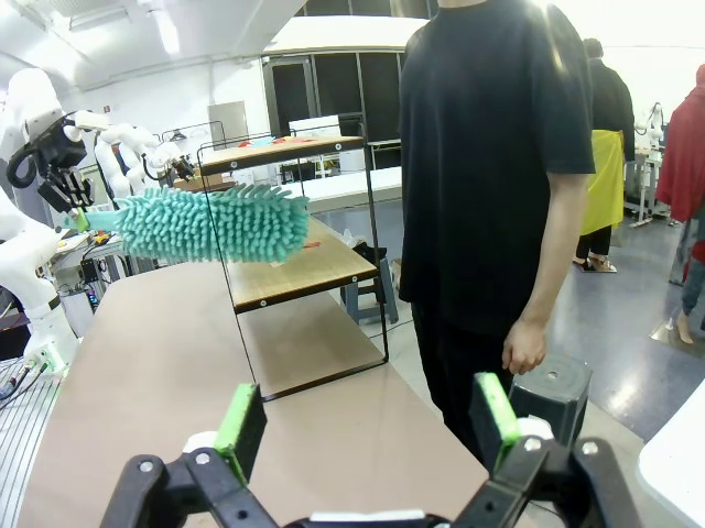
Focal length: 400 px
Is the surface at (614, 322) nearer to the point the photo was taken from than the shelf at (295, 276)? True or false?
False
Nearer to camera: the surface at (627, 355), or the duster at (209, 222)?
duster at (209, 222)
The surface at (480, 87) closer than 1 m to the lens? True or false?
True
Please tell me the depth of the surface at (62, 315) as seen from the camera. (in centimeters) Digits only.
90.7
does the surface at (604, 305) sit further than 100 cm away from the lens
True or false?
True
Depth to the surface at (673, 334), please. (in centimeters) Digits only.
163.1
